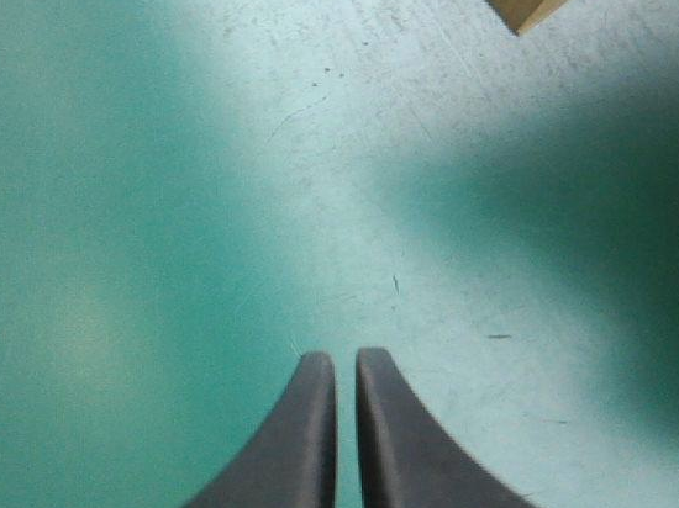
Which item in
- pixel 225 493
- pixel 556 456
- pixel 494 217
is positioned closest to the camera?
pixel 225 493

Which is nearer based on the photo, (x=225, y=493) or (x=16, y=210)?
(x=225, y=493)

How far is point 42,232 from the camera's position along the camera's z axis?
33.3 cm

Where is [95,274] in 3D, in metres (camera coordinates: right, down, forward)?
(-0.125, 0.010, 0.315)

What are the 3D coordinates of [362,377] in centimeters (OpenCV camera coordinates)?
(0.4, 2.1, 10.4)

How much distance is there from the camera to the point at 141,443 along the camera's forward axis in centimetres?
26.9

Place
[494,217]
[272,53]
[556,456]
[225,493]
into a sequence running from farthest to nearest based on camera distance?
[272,53], [494,217], [556,456], [225,493]

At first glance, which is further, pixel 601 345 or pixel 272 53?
pixel 272 53

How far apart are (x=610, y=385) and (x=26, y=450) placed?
0.252m

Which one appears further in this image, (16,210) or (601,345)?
(16,210)

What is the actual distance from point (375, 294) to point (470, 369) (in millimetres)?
55

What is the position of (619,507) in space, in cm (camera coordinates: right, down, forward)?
(10.3, 9.4, 23.1)

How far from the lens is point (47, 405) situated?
0.932ft

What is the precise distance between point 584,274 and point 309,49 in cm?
21.1

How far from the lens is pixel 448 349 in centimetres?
26.9

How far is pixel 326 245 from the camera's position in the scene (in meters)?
0.303

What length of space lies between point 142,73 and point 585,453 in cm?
32.5

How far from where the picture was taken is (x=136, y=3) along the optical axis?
16.55 inches

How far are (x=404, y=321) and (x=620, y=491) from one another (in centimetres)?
10.5

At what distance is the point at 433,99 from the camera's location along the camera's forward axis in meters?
0.340

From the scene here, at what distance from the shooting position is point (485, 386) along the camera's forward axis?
0.259m

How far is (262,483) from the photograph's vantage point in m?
0.074

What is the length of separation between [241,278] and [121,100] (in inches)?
6.11
